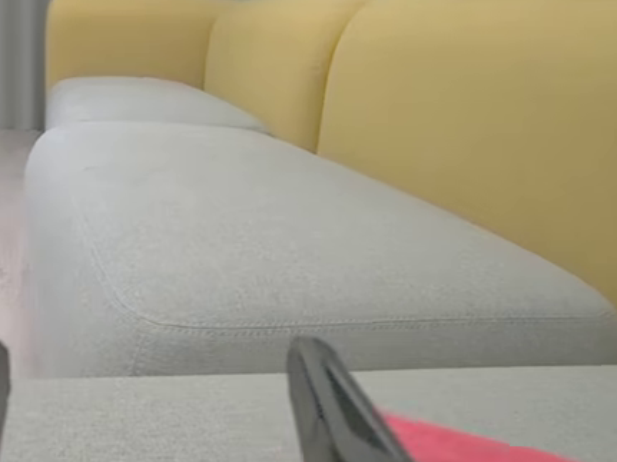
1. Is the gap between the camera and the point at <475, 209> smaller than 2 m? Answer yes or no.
Yes
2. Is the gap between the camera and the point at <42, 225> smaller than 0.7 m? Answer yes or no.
No
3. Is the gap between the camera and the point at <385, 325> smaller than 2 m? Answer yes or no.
Yes
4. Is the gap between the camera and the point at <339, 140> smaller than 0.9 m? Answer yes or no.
No
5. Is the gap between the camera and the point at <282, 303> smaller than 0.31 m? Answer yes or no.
No
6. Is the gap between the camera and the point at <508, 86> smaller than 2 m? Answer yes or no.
Yes
